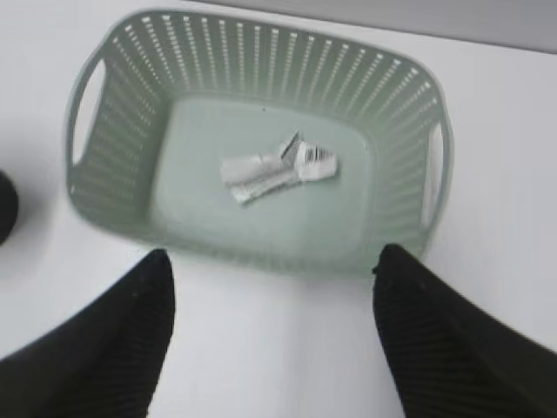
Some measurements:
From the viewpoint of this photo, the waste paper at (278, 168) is thirty-one centimetres away.
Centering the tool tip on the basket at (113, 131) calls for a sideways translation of ten centimetres left.
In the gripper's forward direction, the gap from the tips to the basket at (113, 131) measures sixteen centimetres.
